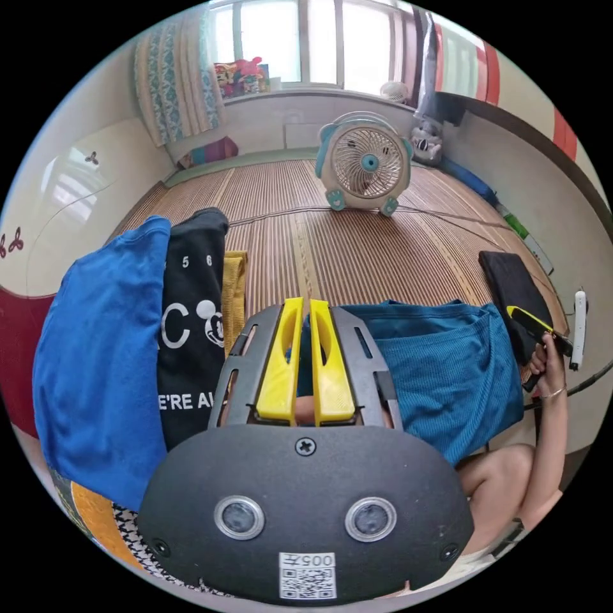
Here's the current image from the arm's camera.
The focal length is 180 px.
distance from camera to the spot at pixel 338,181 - 0.500 meters
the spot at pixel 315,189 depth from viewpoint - 0.683 meters
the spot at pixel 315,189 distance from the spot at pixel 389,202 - 0.330 meters
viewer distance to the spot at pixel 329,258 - 0.465 meters
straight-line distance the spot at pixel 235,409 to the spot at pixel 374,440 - 0.052 meters
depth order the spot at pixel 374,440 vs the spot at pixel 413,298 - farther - The spot at pixel 413,298
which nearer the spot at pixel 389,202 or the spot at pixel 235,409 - The spot at pixel 235,409
